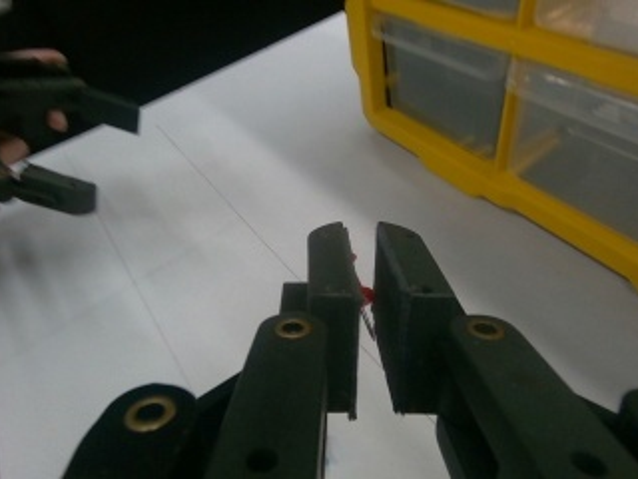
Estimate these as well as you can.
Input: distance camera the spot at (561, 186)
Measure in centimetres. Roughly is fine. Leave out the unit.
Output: 26
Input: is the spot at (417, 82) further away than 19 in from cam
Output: No
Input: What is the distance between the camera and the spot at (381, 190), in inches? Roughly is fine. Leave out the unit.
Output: 13
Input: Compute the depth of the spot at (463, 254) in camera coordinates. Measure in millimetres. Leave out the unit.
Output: 282
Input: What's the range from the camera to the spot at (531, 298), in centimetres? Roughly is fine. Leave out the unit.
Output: 25
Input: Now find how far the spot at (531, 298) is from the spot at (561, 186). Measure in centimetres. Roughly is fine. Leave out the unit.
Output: 7
